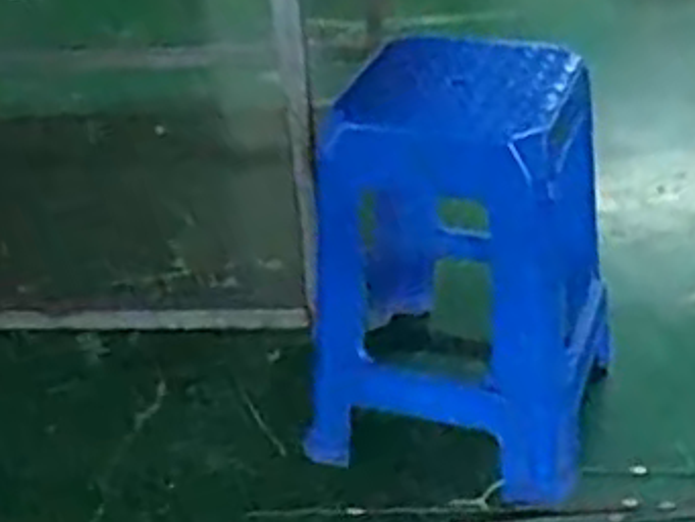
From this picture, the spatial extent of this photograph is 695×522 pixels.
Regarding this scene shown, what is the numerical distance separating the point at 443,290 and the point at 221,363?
0.373 meters

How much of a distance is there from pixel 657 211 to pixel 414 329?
619mm

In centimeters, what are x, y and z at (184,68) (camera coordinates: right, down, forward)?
(-34.9, -41.3, 243.3)

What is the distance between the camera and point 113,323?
1.775 metres

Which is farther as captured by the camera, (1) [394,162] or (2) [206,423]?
(2) [206,423]

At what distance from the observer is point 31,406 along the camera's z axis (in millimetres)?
1859

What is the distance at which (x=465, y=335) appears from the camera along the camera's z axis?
5.891ft

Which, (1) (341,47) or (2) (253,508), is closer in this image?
(2) (253,508)

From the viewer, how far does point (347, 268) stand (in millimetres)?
1697

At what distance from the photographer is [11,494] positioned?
6.313 feet

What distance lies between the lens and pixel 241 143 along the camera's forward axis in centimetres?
267.7

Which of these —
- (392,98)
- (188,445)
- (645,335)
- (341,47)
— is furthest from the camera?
(341,47)

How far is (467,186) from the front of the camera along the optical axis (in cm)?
140.6

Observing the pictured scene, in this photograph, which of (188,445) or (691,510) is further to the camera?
(188,445)

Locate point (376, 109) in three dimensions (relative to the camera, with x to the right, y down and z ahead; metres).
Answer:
(0.036, -0.193, 1.451)

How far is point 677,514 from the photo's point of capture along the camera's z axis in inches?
60.82

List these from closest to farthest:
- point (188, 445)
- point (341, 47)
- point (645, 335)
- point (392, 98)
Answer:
1. point (392, 98)
2. point (188, 445)
3. point (645, 335)
4. point (341, 47)

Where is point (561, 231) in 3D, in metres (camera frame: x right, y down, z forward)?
(0.295, -0.041, 1.568)

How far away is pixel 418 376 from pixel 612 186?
71.2 cm

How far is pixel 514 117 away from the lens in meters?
1.416

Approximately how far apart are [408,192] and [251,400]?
1.343 ft

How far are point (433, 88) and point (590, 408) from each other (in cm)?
54.5

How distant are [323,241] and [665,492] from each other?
1.947 feet
